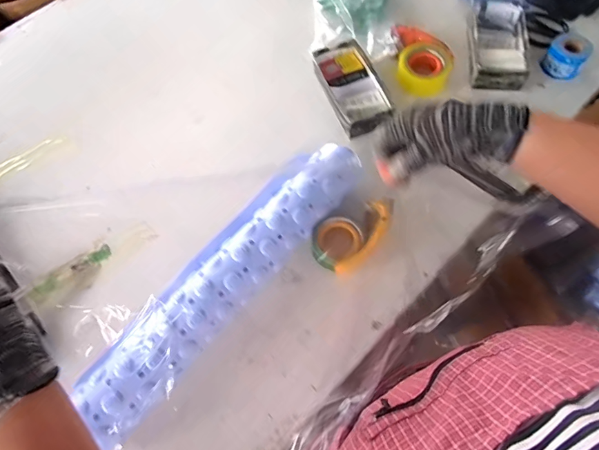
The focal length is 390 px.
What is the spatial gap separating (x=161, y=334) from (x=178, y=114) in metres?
0.517

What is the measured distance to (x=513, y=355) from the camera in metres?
0.323

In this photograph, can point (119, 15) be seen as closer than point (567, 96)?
No

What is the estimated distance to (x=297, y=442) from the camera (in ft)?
1.504

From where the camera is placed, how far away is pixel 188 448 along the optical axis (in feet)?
1.977

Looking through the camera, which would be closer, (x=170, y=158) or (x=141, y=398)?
(x=141, y=398)

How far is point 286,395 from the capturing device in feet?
2.029

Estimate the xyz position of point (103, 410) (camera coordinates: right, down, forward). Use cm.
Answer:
(-27.0, 25.5, 54.7)

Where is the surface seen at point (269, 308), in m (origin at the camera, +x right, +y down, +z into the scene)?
(-0.051, 0.142, 0.672)

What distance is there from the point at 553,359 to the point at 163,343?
48.6cm

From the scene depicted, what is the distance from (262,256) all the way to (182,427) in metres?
0.289

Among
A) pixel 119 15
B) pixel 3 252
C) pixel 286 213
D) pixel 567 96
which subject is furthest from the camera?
pixel 119 15

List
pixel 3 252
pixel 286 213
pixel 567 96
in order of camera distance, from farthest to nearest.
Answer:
pixel 567 96 > pixel 3 252 > pixel 286 213

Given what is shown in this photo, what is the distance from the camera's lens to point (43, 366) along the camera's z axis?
0.937 feet

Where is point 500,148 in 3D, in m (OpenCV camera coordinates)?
(0.197, -0.075, 0.381)

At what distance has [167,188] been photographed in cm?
80.8

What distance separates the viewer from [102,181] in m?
0.800

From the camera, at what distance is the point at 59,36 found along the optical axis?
1.053 meters

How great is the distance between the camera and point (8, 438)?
24.9cm

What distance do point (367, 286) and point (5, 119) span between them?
0.922 m

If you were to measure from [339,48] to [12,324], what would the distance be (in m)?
0.821

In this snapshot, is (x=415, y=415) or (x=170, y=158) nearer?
(x=415, y=415)

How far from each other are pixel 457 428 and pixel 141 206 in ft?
2.250
